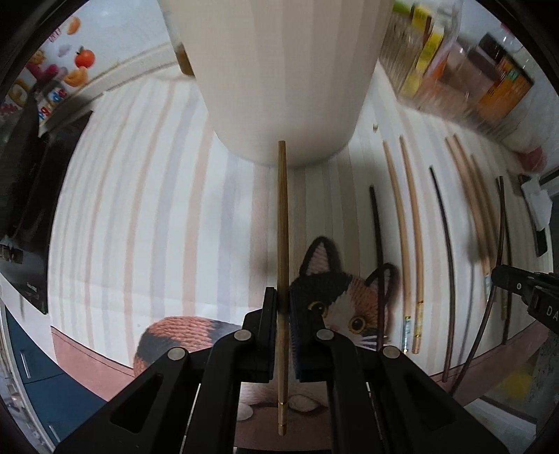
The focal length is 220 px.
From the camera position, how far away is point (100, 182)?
8.01 inches

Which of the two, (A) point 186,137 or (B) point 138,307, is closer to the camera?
(B) point 138,307

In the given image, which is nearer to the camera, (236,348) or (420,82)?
(236,348)

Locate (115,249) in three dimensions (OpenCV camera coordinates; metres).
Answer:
(-0.182, 0.013, 0.185)

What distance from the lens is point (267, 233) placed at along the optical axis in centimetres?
18.2

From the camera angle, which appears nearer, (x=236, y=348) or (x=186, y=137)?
(x=236, y=348)

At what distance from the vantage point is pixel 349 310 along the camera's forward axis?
0.547 ft

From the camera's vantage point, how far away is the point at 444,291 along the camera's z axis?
165mm

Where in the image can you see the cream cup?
[280,80]

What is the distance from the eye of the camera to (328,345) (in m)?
0.07

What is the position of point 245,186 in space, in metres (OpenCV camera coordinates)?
(-0.033, -0.047, 0.191)

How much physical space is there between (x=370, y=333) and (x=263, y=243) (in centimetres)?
12.2

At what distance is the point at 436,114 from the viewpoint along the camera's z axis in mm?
200

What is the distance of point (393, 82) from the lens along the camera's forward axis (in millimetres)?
200

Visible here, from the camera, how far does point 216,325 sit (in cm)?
16.8

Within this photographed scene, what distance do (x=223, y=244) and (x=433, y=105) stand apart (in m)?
0.31

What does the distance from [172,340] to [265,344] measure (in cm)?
14.6

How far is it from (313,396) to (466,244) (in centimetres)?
22.2
